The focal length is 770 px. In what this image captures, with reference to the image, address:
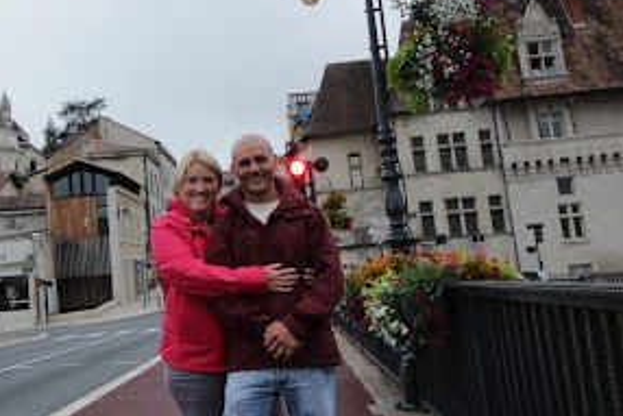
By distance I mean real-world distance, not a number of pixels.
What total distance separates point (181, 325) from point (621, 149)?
36071 millimetres

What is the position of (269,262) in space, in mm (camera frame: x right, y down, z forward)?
(-202, 239, 3457)

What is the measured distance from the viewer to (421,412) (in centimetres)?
787

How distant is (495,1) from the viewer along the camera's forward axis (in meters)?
8.09

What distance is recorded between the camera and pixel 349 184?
126 ft

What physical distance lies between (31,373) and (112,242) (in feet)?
110

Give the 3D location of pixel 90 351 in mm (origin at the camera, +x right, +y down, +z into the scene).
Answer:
(-5734, 3767, 19454)

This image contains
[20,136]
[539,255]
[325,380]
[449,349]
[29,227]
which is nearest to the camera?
[325,380]

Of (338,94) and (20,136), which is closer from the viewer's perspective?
(338,94)

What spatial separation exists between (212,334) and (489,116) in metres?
35.1

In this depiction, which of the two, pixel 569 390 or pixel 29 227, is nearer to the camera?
pixel 569 390

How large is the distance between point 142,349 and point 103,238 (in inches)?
1159

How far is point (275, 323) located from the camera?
3.27m

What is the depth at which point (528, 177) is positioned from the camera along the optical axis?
36.9 meters

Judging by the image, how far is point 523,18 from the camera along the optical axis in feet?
121

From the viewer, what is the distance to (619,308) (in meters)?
3.13

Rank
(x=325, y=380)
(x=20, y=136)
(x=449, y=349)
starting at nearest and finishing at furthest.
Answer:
(x=325, y=380) < (x=449, y=349) < (x=20, y=136)

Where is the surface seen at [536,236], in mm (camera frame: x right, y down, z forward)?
(9338, 1137, 36605)

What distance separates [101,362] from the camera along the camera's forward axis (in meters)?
16.2

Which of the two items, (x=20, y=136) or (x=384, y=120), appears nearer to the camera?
(x=384, y=120)

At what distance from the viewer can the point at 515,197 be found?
3679 cm

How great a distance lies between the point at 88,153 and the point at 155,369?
144ft

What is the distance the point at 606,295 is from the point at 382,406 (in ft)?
18.4
